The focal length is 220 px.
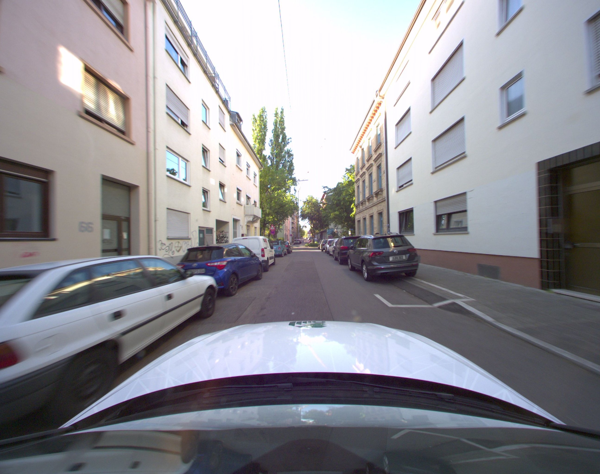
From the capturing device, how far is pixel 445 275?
26.6 ft

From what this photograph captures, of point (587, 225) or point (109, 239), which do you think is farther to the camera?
point (109, 239)

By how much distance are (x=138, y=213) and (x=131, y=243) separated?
111 cm

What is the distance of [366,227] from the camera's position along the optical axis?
21.3 m

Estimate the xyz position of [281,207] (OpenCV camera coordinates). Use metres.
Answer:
(-3.60, -4.43, 35.53)

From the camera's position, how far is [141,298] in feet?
9.17

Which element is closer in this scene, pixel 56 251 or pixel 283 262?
pixel 56 251

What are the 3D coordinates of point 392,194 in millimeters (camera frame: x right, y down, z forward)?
(5849, -2718, 14844)

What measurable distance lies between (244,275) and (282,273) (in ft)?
10.8

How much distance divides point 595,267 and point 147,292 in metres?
8.38

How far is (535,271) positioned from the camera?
223 inches

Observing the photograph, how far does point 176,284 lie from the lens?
3.68 meters

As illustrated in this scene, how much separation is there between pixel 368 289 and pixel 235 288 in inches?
159

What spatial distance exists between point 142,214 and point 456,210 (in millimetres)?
11958

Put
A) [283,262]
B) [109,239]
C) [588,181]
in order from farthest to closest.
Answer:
[283,262], [109,239], [588,181]

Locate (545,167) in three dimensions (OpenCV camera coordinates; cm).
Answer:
(574, -160, 535)

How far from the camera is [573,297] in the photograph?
481 centimetres

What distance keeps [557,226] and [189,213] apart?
13817mm

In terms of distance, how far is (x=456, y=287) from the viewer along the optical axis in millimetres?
6315

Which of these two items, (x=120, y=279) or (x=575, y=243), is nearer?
(x=120, y=279)

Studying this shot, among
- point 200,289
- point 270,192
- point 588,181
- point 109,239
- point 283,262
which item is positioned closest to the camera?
point 200,289

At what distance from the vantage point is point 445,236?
928 cm

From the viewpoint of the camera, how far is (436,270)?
30.1 feet
